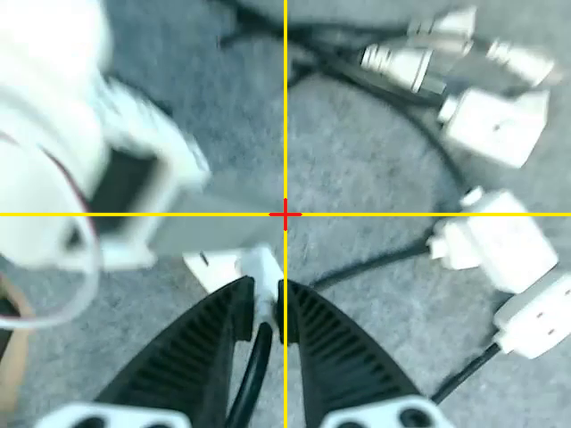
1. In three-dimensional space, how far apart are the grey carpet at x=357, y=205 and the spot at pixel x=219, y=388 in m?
0.173
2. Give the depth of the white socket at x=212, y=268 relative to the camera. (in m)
0.219
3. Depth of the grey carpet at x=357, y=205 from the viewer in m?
0.250
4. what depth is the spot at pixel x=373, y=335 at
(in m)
0.242
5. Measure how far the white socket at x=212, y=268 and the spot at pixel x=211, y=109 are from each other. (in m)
0.098
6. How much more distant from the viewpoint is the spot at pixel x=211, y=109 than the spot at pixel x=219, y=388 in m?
0.155
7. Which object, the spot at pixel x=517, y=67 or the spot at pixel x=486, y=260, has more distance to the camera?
spot at pixel x=517, y=67
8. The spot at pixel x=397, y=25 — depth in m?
0.266
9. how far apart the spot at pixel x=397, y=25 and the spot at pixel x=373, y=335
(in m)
0.200
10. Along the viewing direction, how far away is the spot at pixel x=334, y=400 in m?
0.082
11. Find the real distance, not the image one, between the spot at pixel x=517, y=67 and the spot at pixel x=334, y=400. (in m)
0.264
